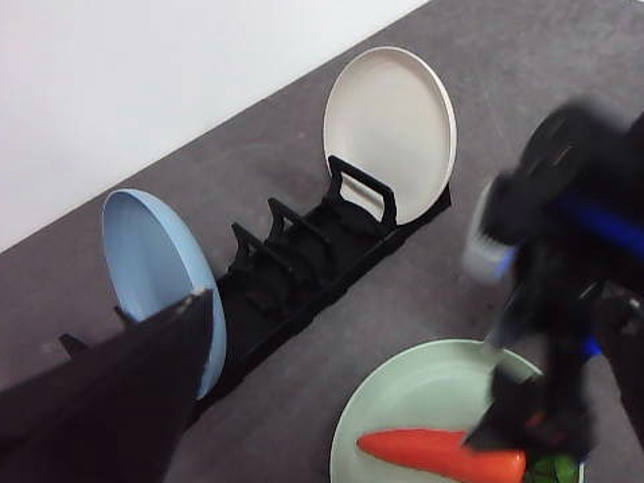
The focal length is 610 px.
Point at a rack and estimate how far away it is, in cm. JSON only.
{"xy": [315, 249], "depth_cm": 68.8}
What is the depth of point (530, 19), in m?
1.040
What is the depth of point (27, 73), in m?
0.726
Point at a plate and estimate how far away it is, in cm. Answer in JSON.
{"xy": [398, 398], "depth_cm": 54.9}
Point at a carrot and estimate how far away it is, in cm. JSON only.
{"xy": [436, 459], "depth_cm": 48.9}
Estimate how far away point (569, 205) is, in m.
0.292
